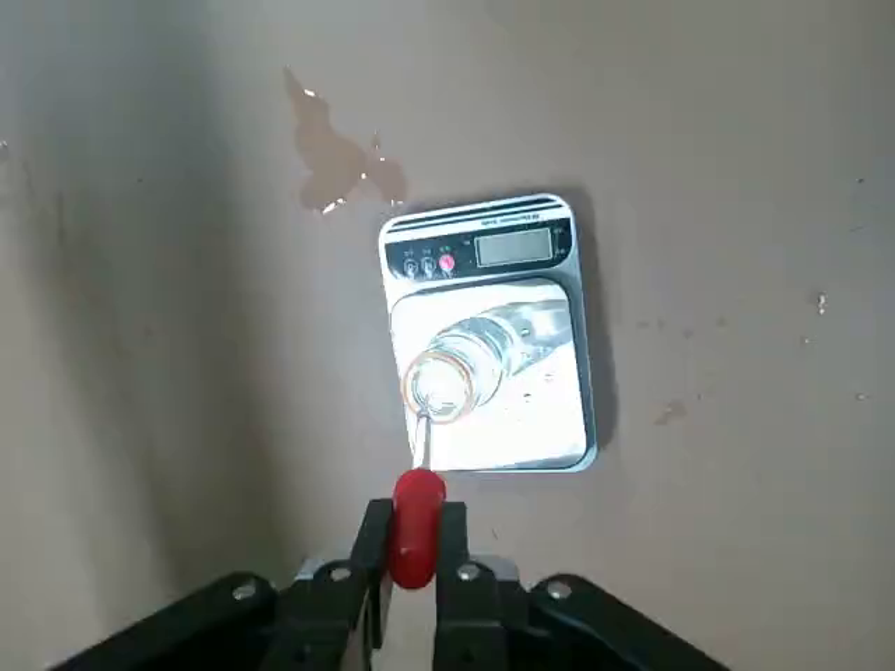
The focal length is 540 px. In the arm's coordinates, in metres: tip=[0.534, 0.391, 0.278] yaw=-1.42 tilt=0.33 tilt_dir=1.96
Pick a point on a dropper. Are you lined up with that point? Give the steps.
Dropper: pixel (416, 538)
Where the gripper would land: (546, 351)
Offset right in the image ≈ 0.006 m, after correcting for the viewing angle (in raw pixels, the point is left of the landing spot)
Offset up in the image ≈ 0.008 m, after correcting for the viewing angle (in raw pixels, the point is below the landing spot)
Image right, in the arm's axes = (cos(yaw), sin(yaw)) = (cos(-1.42), sin(-1.42)) = (0.150, -0.989)
Image up, in the arm's axes = (-sin(yaw), cos(yaw)) = (0.989, 0.150)
Move = offset right · image right + offset up · image up = 0.006 · (0.150, -0.989) + 0.008 · (0.989, 0.150) = (0.009, -0.005) m
New position = tip + move = (0.534, 0.391) + (0.009, -0.005) = (0.543, 0.386) m
Length of the move = √(0.009² + (-0.005)²) = 0.010 m
Lined up (within 0.02 m)? 0.010 < 0.02, so yes
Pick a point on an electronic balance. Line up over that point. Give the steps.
Electronic balance: pixel (539, 434)
Where the gripper would land: (546, 351)
Offset right in the image ≈ -0.005 m
Offset up in the image ≈ -0.063 m
Image right, in the arm's axes = (cos(yaw), sin(yaw)) = (cos(-1.42), sin(-1.42)) = (0.150, -0.989)
Image up, in the arm's axes = (-sin(yaw), cos(yaw)) = (0.989, 0.150)
Move = offset right · image right + offset up · image up = -0.005 · (0.150, -0.989) + (-0.063) · (0.989, 0.150) = (-0.063, -0.005) m
New position = tip + move = (0.534, 0.391) + (-0.063, -0.005) = (0.471, 0.386) m
Length of the move = √((-0.063)² + (-0.005)²) = 0.063 m
Lined up already (within 0.02 m)? 0.063 ≥ 0.02, so no
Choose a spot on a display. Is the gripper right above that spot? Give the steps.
Display: pixel (513, 249)
Where the gripper would land: (546, 351)
Offset right in the image ≈ -0.026 m
Offset up in the image ≈ 0.071 m
Image right, in the arm's axes = (cos(yaw), sin(yaw)) = (cos(-1.42), sin(-1.42)) = (0.150, -0.989)
Image up, in the arm's axes = (-sin(yaw), cos(yaw)) = (0.989, 0.150)
Move = offset right · image right + offset up · image up = -0.026 · (0.150, -0.989) + 0.071 · (0.989, 0.150) = (0.066, 0.036) m
New position = tip + move = (0.534, 0.391) + (0.066, 0.036) = (0.600, 0.427) m
Length of the move = √(0.066² + 0.036²) = 0.075 m
Lined up (within 0.02 m)? 0.075 ≥ 0.02, so no
